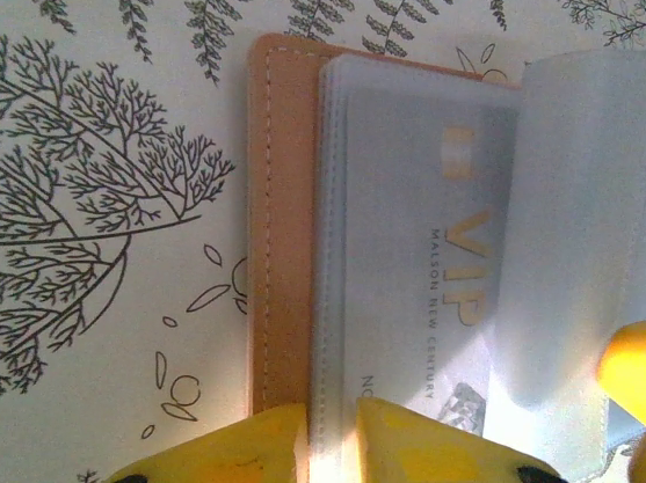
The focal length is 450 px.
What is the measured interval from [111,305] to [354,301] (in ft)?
0.15

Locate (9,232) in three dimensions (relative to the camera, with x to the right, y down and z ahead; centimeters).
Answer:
(-5.2, -0.2, 7.5)

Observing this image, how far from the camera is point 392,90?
9.2 centimetres

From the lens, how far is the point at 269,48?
0.09 m

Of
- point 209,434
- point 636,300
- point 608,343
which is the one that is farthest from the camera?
point 636,300

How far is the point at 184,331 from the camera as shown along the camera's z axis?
87mm

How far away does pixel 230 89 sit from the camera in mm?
91

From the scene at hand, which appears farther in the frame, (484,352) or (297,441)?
(484,352)

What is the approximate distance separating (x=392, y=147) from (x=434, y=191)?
14mm

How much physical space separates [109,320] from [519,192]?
88 millimetres

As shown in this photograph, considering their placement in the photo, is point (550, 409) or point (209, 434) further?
point (550, 409)

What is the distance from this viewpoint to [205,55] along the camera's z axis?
89 mm

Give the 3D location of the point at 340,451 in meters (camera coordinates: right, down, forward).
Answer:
(0.004, 0.045, 0.094)

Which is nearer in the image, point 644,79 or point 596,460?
point 644,79

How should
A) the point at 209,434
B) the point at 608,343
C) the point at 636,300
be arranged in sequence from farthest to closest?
the point at 636,300 → the point at 608,343 → the point at 209,434

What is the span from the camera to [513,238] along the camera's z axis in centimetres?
10.2

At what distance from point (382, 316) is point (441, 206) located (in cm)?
2.7

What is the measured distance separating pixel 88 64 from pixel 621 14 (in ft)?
0.51

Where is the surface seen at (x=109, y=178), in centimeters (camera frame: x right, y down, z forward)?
(-3.8, -1.1, 8.1)

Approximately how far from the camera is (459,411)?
104 mm

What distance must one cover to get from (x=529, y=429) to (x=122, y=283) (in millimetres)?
96

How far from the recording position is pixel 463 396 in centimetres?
10.4

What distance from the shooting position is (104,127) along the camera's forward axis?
8.1 centimetres
